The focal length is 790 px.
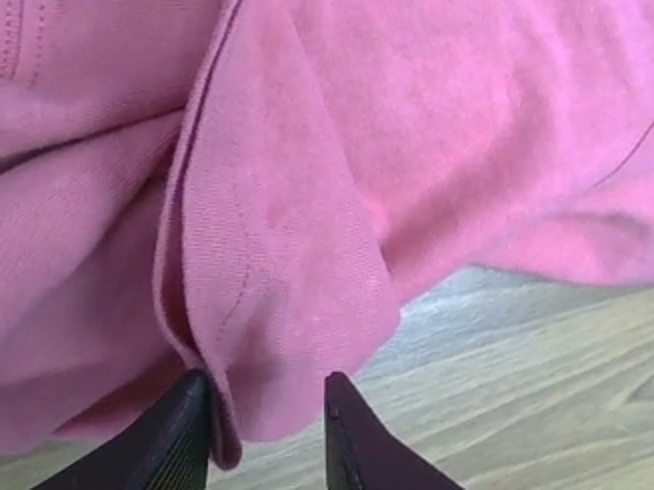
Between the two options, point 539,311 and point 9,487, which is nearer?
point 9,487

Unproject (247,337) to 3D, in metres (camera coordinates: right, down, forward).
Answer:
(-0.016, 0.019, 0.156)

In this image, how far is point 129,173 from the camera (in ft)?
0.499

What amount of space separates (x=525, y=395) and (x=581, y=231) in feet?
0.178

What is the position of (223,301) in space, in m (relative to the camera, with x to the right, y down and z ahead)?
(-0.020, 0.011, 0.149)

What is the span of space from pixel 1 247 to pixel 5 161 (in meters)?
0.019

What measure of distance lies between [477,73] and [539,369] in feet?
0.329

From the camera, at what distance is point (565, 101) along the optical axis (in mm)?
197

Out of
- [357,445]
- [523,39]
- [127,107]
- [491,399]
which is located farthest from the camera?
[491,399]

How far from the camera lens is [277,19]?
0.514 feet

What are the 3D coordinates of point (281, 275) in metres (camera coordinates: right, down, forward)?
(-0.009, 0.006, 0.157)

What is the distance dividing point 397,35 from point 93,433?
0.111 meters

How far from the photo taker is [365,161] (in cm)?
18.1

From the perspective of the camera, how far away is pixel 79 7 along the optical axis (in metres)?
0.164

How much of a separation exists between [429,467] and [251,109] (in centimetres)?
8.2

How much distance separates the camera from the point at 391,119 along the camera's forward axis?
180mm

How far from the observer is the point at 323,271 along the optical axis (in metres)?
0.163

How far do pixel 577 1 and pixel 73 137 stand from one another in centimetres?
12.5

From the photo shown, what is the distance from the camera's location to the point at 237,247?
0.492ft

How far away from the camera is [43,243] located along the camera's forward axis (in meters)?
0.139

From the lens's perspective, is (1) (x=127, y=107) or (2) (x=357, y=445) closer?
(2) (x=357, y=445)

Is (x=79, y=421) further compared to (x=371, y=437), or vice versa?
(x=79, y=421)

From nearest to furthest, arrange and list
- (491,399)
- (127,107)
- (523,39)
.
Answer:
1. (127,107)
2. (523,39)
3. (491,399)
